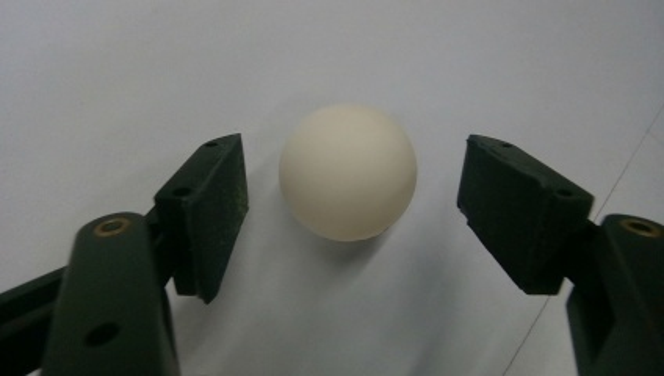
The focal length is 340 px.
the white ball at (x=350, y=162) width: 4 cm
